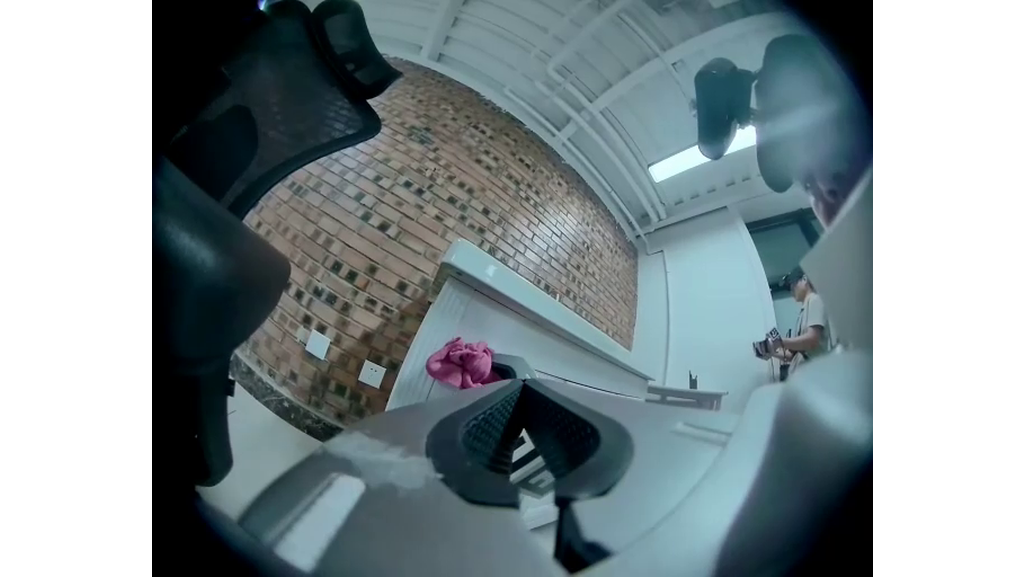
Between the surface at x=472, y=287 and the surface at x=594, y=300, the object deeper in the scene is the surface at x=594, y=300.
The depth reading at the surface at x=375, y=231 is 561 mm.
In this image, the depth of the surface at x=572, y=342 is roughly 397 mm.
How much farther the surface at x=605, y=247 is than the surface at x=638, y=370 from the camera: 971 mm.
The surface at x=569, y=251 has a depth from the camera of 1177 mm.
